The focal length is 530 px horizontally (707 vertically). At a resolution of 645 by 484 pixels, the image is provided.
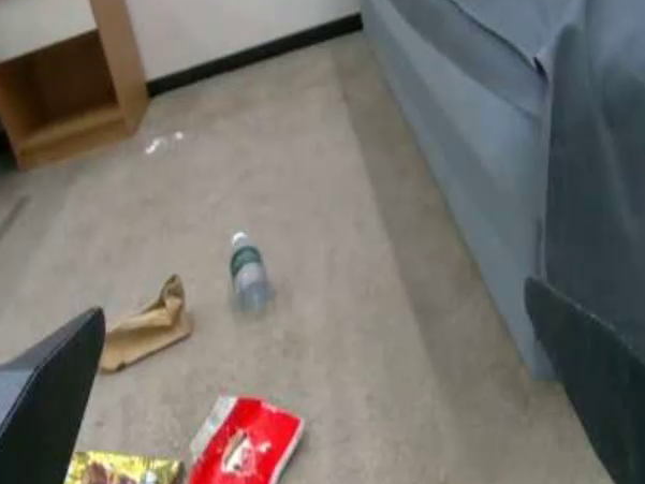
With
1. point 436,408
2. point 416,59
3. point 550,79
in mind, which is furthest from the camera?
point 416,59

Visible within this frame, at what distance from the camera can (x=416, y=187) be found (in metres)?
1.057

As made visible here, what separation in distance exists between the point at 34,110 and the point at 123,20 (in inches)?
15.52

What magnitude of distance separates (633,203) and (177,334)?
25.30 inches

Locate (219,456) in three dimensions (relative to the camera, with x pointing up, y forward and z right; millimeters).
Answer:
(-185, 597, -119)

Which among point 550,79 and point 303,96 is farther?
point 303,96

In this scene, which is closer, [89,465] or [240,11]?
[89,465]

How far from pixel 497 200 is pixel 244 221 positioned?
60.1cm

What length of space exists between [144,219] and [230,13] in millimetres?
893

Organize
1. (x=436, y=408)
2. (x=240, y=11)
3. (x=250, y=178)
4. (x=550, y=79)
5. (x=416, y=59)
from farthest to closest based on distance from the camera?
(x=240, y=11), (x=250, y=178), (x=416, y=59), (x=436, y=408), (x=550, y=79)

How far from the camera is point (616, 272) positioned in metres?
0.503

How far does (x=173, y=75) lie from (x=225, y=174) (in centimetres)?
79.7

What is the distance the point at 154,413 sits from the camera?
0.746m

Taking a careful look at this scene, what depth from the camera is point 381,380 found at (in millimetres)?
710

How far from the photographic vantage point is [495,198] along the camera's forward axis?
63.8cm

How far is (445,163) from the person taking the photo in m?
0.868

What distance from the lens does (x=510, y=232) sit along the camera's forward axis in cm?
62.4

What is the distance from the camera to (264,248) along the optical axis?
1013 millimetres

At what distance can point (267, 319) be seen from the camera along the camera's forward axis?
2.809 ft

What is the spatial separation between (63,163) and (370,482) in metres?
1.434

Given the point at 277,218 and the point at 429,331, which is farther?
the point at 277,218

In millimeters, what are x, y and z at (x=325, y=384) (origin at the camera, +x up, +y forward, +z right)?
(-146, 724, 3)

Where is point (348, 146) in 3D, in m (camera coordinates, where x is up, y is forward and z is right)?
(0.170, 1.270, 0.058)
